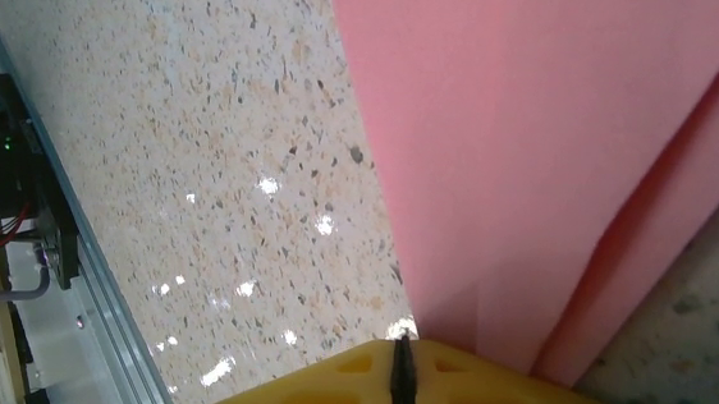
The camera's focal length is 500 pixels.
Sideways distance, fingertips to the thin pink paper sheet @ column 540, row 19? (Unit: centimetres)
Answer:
right 1.7 centimetres
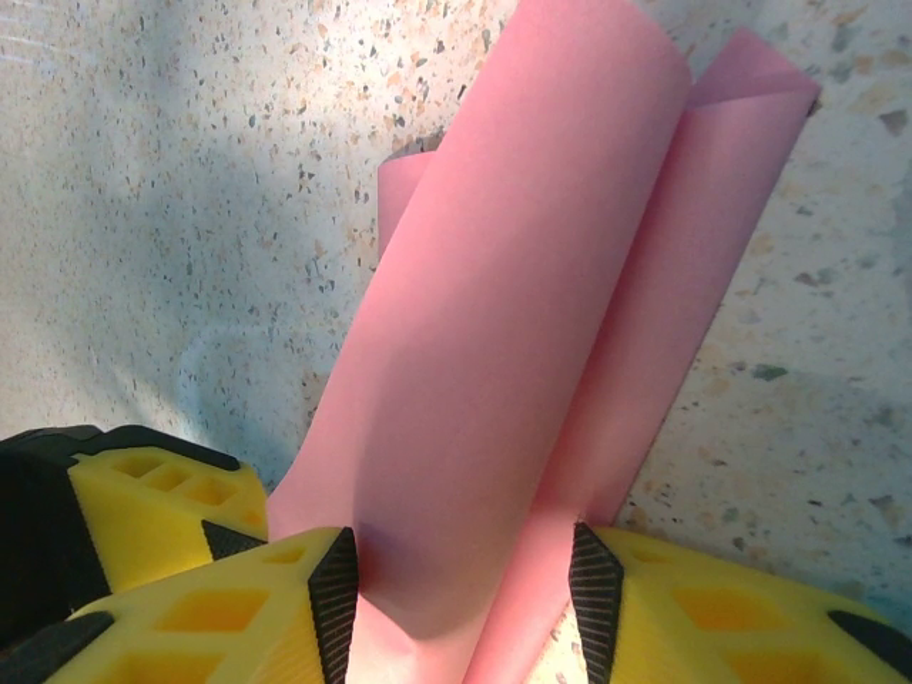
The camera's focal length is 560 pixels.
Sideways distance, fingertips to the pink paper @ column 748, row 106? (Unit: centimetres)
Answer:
right 3.5 centimetres
